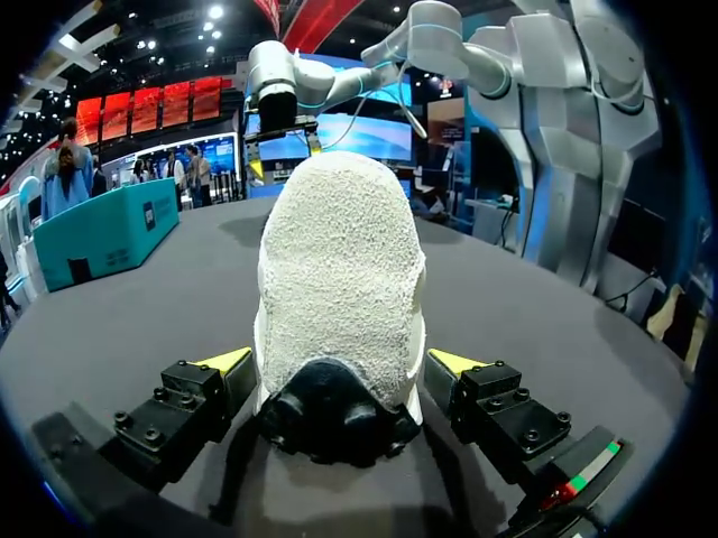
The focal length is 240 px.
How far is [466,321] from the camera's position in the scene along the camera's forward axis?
19.4cm

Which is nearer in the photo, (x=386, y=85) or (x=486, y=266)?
(x=486, y=266)

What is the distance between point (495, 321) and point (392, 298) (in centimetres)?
18.4

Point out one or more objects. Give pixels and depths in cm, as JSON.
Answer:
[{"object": "shoe", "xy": [338, 258], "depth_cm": 6.0}]

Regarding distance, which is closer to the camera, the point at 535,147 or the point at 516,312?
the point at 516,312

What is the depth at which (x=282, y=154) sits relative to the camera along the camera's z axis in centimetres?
223.4

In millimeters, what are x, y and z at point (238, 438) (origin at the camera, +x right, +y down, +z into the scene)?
(-61, 92, 93)

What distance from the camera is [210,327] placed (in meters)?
0.178

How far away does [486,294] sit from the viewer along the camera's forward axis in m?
0.235

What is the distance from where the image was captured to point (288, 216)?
0.061 m

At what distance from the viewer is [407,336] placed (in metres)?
0.063

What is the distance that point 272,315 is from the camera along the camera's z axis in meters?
0.061

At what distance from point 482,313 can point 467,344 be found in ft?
0.178

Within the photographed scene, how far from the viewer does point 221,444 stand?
0.087m

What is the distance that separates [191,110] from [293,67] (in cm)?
536.3

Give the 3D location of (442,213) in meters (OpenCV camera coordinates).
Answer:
(1.505, -0.907, 3.650)

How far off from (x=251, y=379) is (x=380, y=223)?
93 mm

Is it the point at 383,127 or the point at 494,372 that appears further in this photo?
the point at 383,127
